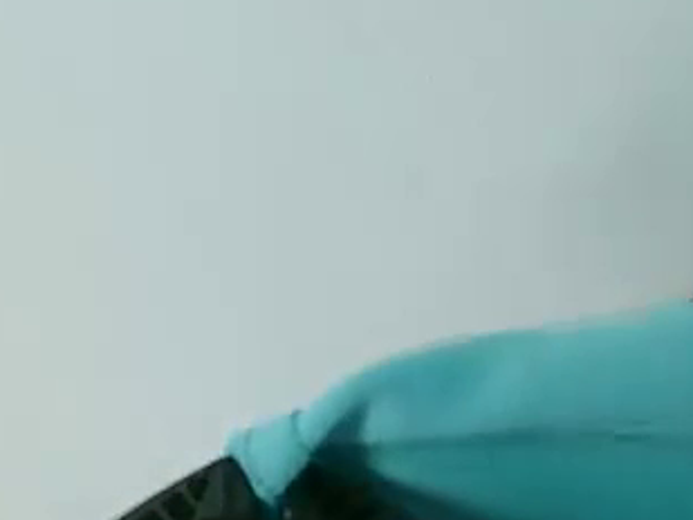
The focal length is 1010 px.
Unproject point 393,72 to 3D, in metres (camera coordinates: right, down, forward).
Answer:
(0.022, -0.087, 0.477)

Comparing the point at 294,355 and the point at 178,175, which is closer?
the point at 178,175

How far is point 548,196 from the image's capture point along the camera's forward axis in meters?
0.522

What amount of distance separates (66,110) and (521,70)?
8.41 inches

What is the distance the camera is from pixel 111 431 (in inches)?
21.47

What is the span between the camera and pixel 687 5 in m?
0.490

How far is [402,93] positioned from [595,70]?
0.095m

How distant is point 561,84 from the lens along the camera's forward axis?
19.55 inches

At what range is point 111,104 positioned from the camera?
0.461m

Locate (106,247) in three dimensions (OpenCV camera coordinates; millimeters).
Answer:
(-118, -6, 495)

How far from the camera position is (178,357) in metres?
0.529

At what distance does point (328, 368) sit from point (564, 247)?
141 mm

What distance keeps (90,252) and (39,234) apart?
0.026 meters

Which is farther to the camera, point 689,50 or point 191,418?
point 191,418

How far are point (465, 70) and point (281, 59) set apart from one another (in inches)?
3.46

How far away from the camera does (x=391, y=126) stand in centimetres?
49.0

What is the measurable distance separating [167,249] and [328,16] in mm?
138

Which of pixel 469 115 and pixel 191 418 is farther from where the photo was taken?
pixel 191 418

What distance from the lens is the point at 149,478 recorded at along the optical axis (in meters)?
0.565

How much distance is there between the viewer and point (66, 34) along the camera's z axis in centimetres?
44.4

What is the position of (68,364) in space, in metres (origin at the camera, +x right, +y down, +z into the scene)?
(-0.145, 0.054, 0.522)
